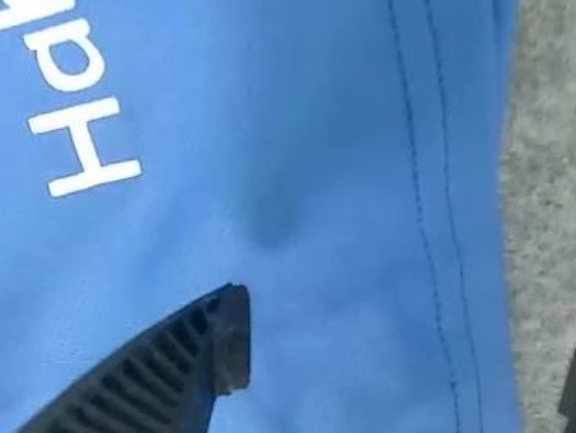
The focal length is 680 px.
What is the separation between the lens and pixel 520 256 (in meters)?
0.153

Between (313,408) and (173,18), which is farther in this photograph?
(313,408)

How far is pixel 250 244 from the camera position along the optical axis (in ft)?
0.447

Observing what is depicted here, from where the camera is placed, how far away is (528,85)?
13.9 centimetres

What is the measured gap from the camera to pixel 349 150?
12.9 centimetres

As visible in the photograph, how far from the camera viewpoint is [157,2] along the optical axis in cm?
12.2

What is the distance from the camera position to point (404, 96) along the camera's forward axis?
126 millimetres

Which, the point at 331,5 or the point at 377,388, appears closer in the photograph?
the point at 331,5

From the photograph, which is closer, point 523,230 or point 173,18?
point 173,18

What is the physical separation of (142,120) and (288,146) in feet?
0.093

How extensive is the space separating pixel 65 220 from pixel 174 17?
4.7cm

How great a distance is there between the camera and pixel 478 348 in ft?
0.469

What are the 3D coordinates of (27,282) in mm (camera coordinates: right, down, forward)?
(-54, 14, 143)

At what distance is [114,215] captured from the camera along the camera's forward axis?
0.450 feet

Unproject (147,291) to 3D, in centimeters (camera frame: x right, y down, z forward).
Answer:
(-2.9, 1.5, 14.1)

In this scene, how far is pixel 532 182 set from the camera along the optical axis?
14.7 centimetres

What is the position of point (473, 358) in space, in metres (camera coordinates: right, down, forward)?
(0.039, 0.030, 0.144)

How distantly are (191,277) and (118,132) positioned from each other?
3.3 cm

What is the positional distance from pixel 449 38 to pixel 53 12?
0.244 feet

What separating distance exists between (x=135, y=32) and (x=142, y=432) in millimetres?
71
